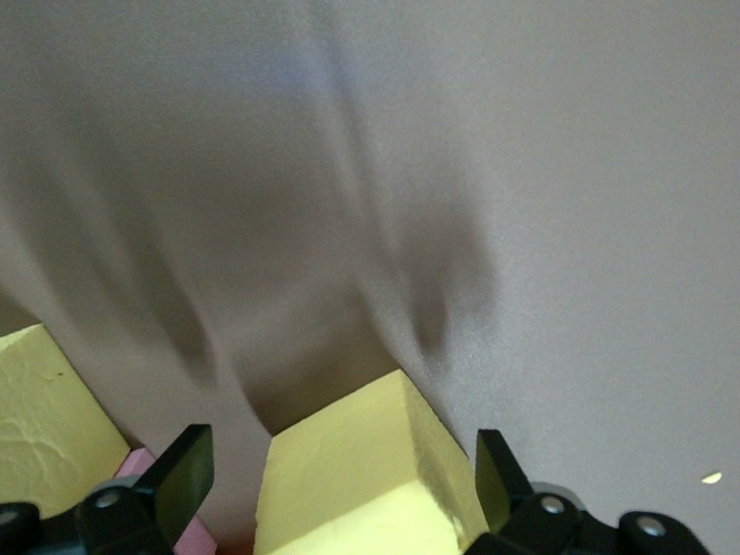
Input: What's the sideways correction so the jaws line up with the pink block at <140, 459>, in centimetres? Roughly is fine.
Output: 9 left
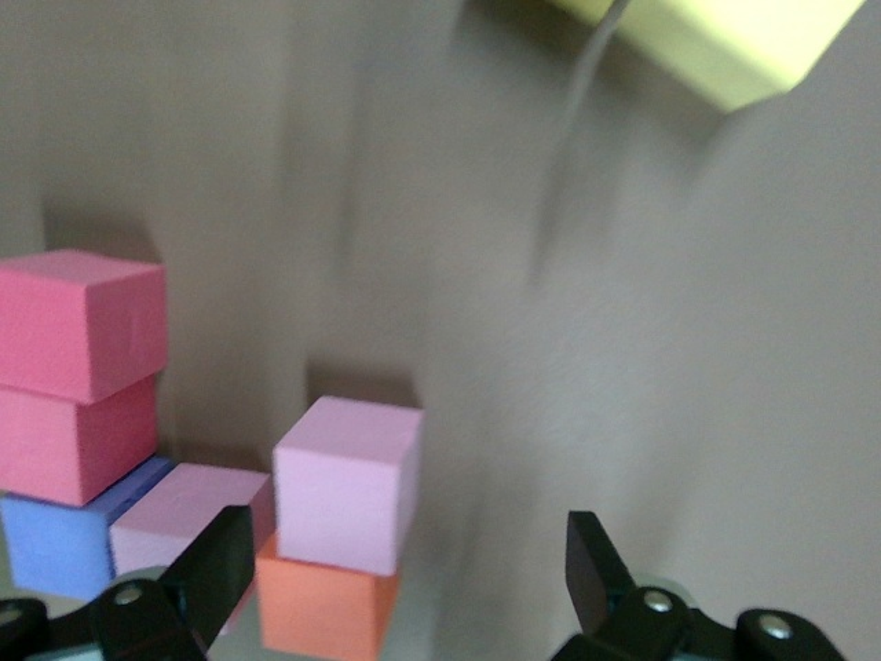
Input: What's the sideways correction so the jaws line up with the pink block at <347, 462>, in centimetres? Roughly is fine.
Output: 3 left
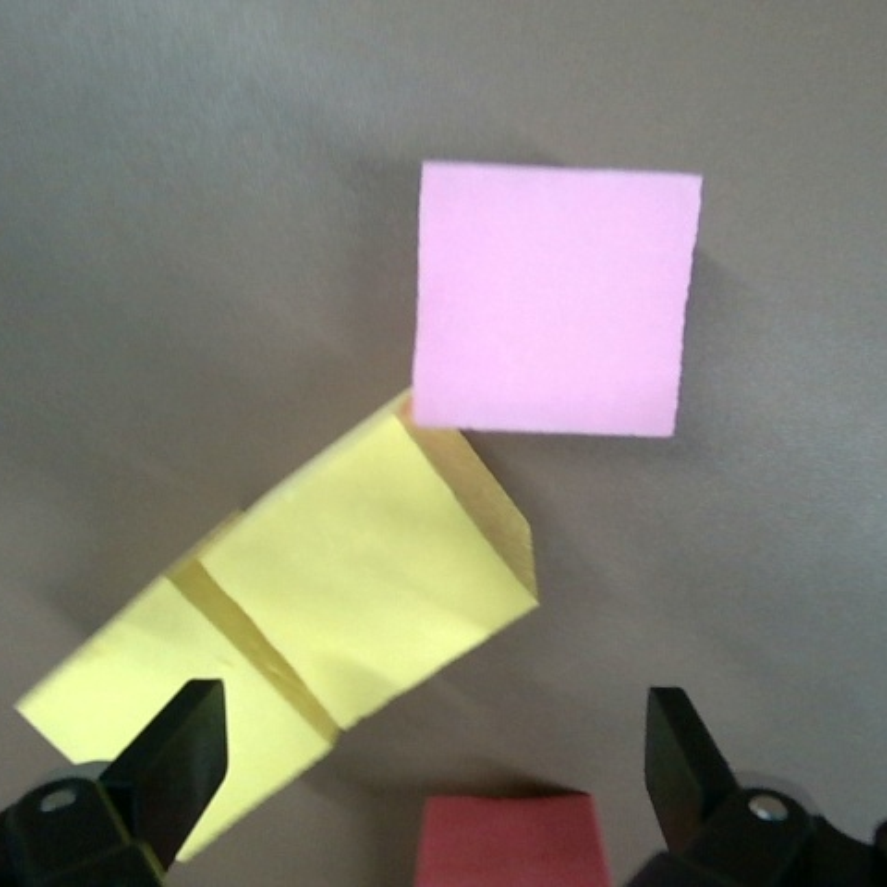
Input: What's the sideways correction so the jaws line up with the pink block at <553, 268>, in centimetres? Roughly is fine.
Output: 3 right
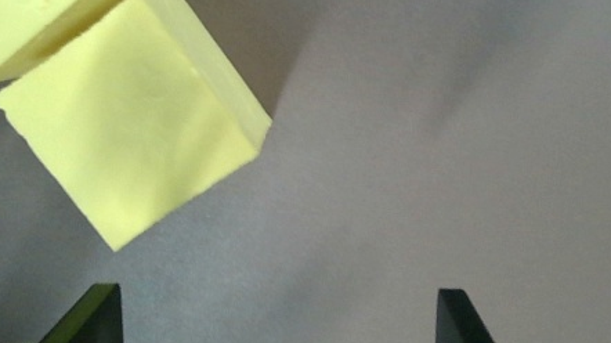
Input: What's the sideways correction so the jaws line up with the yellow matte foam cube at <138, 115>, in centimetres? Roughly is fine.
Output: 5 left
